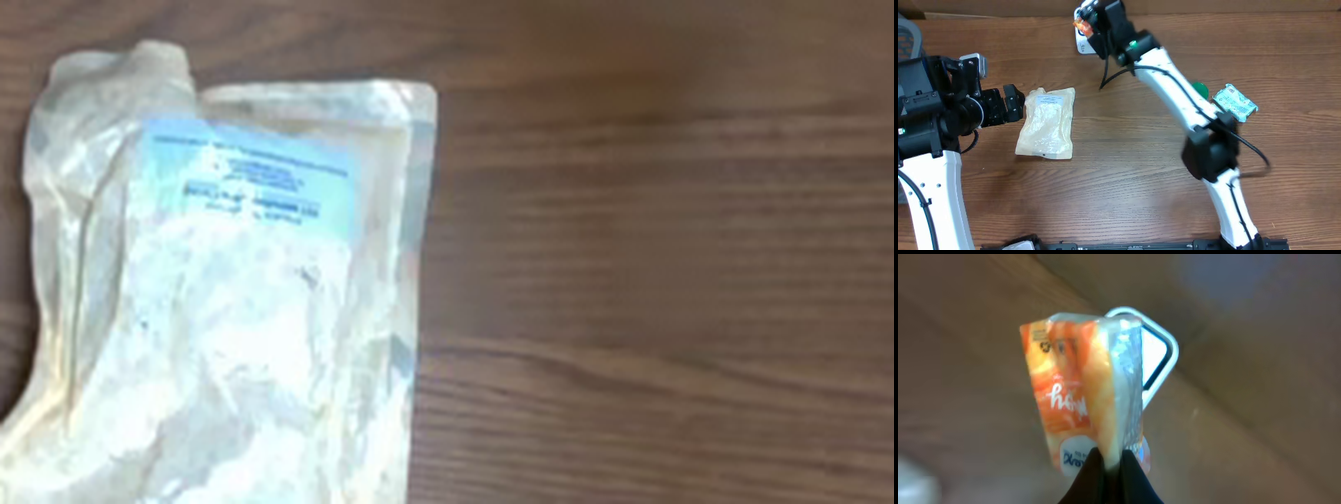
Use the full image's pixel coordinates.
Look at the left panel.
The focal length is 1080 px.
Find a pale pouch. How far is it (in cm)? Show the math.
Position in the image: (213, 392)
Opposite edges: (31, 374), (411, 396)
Size in pixels = sqrt((411 - 31)**2 + (396 - 374)**2) = 381 px
Real size ~ 13.1 cm
Depth = focal length * real size / size in pixels = 1080 * 13.1 / 381 = 37.1 cm
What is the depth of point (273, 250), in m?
0.357
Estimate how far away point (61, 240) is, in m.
0.351
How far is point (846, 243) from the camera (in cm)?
45.5
